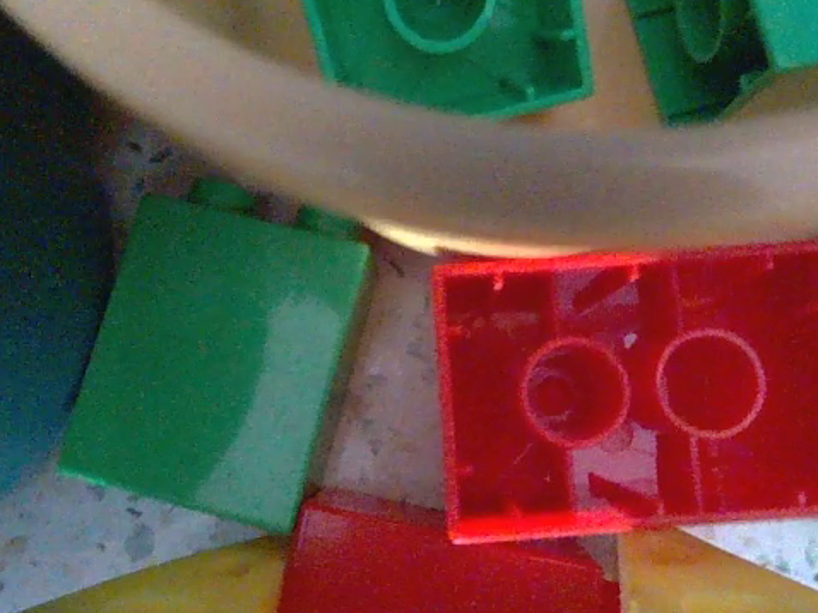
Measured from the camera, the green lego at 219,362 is 8.5 cm away.
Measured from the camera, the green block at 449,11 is 7.9 cm away.
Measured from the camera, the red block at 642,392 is 7.8 cm away.
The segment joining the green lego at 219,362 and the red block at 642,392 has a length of 5.2 cm.
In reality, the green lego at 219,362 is 3.1 cm wide.
